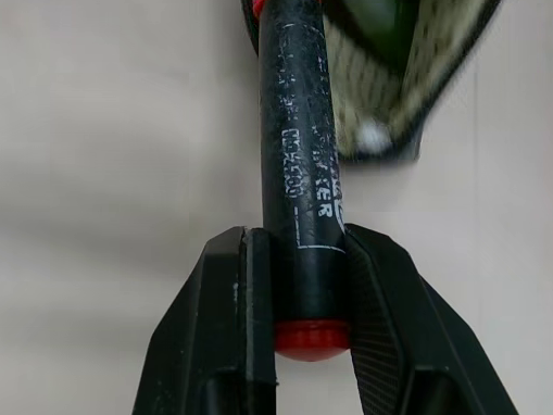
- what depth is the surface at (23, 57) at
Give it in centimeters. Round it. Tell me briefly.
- Roughly 13 centimeters.
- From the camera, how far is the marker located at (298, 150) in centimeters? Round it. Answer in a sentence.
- The camera is 9 centimeters from the marker located at (298, 150).
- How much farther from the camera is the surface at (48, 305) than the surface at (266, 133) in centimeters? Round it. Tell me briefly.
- Around 2 centimeters, I think.
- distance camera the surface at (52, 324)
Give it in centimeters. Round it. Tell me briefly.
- Somewhere near 12 centimeters.
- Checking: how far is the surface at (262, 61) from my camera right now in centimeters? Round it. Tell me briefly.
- Approximately 11 centimeters.
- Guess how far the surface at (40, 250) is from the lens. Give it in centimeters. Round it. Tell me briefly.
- Approximately 12 centimeters.
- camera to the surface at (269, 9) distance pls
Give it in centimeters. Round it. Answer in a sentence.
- I'd say 11 centimeters.
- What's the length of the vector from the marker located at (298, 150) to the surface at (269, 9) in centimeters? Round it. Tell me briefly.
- About 4 centimeters apart.
